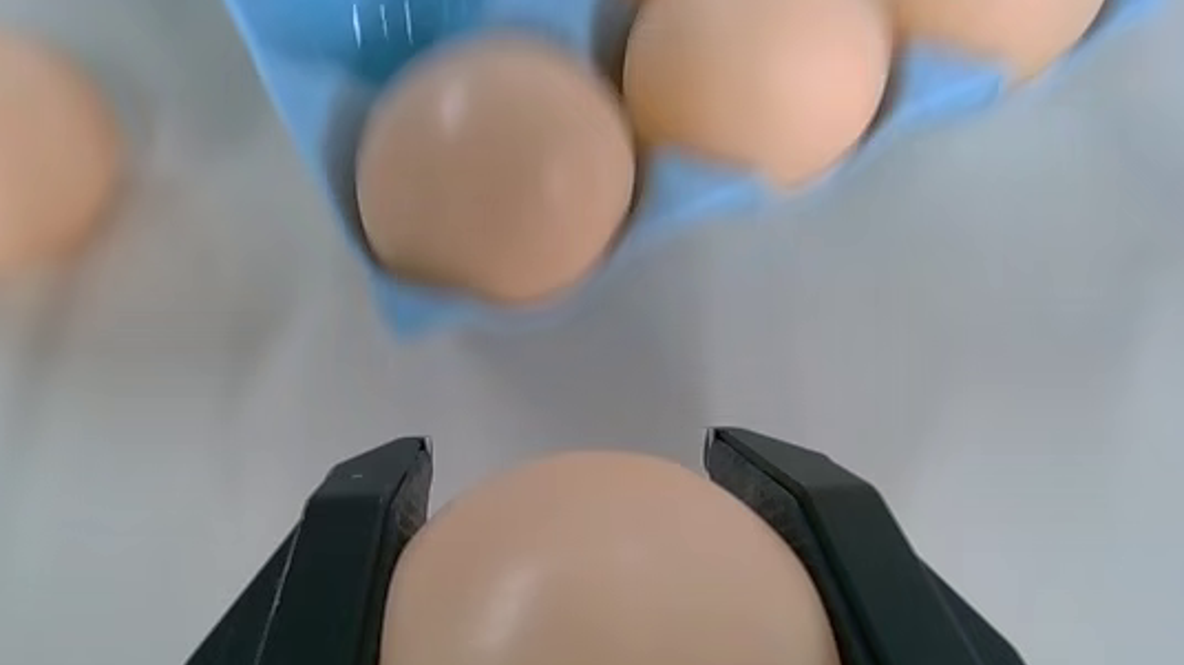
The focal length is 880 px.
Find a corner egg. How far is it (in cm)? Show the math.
Location: (498, 162)
Opposite edges: (365, 132), (631, 200)
Size in pixels = √((631 − 365)² + (200 − 132)²) = 275 px
Physical size ≈ 3.8 cm
Depth = focal length × physical size ÷ size in pixels = 880 × 3.8 ÷ 275 = 12.2 cm
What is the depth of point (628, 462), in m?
0.075
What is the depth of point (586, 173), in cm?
11.5
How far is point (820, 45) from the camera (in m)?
0.119
